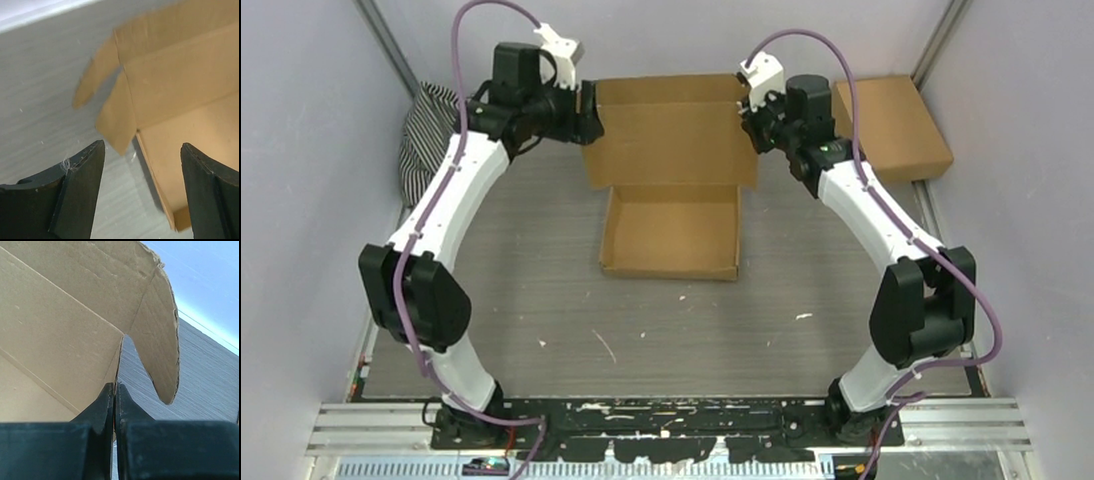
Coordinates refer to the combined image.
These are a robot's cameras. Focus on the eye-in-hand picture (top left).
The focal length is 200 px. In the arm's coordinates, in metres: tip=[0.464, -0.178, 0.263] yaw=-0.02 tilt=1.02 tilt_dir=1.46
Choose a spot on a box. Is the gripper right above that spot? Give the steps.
Box: pixel (208, 134)
Where the gripper would land: (122, 144)
Offset right in the image ≈ 0.183 m
Offset up in the image ≈ 0.022 m
Image right, in the arm's axes = (cos(yaw), sin(yaw)) = (cos(-0.02), sin(-0.02)) = (1.000, -0.020)
Image up, in the arm's axes = (-sin(yaw), cos(yaw)) = (0.020, 1.000)
Move = offset right × image right + offset up × image up = 0.183 × (1.000, -0.020) + 0.022 × (0.020, 1.000) = (0.183, 0.018) m
New position = tip + move = (0.464, -0.178) + (0.183, 0.018) = (0.647, -0.160) m
Distance to move = √(0.183² + 0.018²) = 0.184 m
Lined up (within 0.02 m)? 0.184 ≥ 0.02, so no
